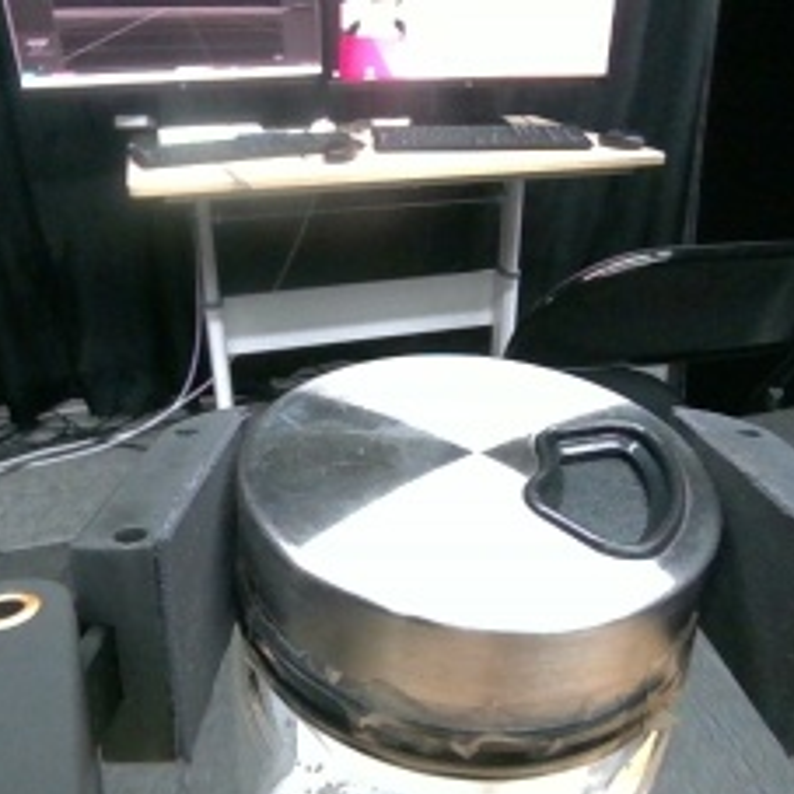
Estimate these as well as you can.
I'm about to grab the steel lid seen at (x=480, y=515). How wide is it?
a. 3 inches
b. 7 inches
c. 2 inches
c
